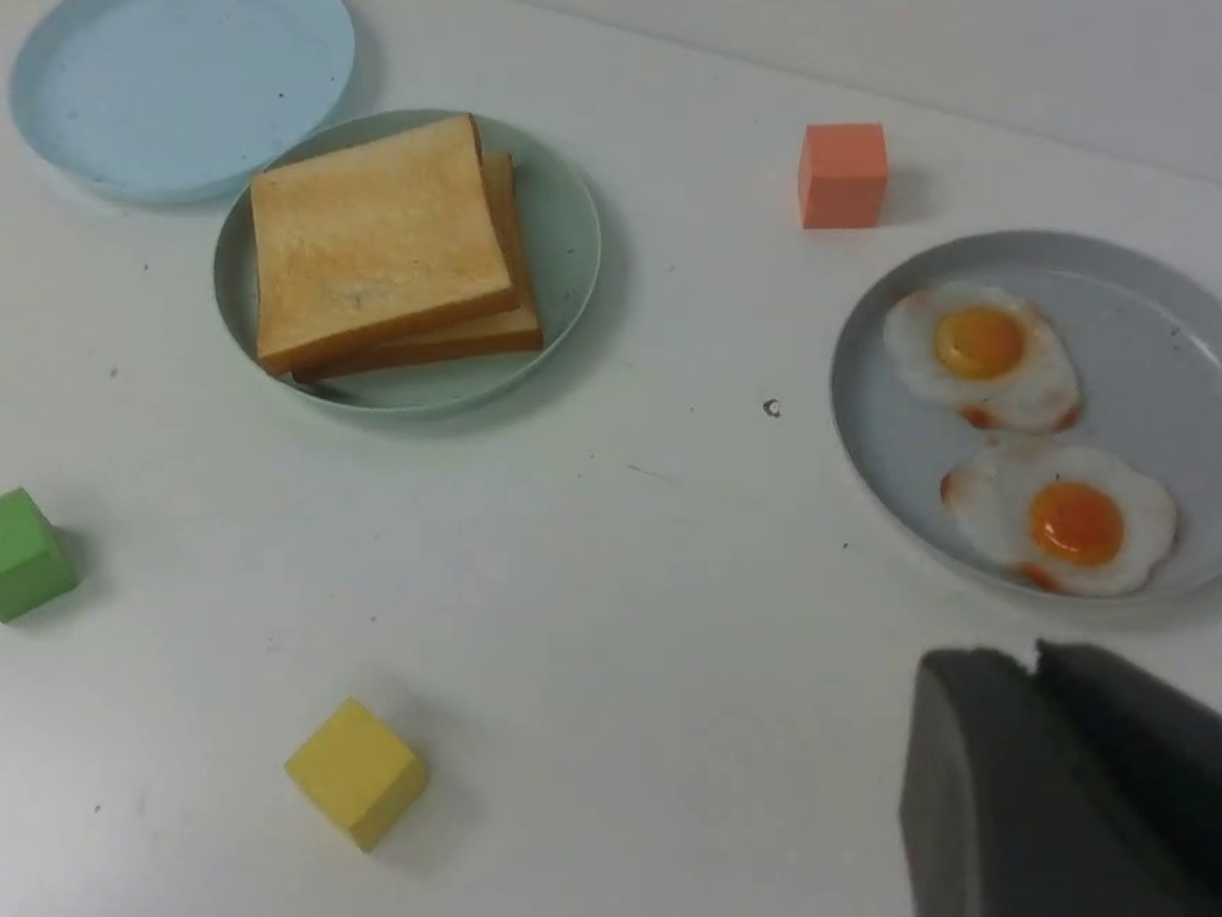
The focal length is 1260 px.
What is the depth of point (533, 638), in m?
0.515
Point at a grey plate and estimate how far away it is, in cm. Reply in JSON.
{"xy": [1187, 411], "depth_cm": 54.6}
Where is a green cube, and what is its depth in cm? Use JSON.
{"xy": [18, 573], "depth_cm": 51.3}
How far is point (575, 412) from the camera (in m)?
0.572
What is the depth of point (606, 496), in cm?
54.8
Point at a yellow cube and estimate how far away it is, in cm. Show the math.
Pixel: (358, 772)
Opposite edges: (316, 730), (400, 814)
Span in the image = sqrt((400 - 316)^2 + (814 - 730)^2) = 119 px
True span ≈ 4.4 cm
Depth = focal length * true span / span in the image = 1260 * 4.4 / 119 = 46.6 cm
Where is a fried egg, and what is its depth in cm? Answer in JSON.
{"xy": [1064, 515], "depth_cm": 51.5}
